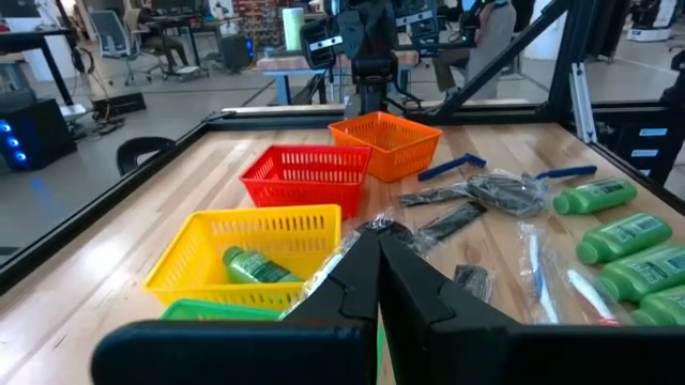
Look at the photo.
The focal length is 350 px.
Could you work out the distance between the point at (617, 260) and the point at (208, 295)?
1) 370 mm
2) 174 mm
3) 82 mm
1
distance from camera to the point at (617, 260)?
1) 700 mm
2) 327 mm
2
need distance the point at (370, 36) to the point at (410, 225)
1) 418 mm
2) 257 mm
2
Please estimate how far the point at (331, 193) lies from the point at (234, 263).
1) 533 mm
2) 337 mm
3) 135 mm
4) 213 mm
3
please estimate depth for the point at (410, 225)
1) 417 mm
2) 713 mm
1
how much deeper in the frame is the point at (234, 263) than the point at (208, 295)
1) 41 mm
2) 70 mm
2
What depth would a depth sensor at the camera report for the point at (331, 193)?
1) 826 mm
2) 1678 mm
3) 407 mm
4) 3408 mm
3
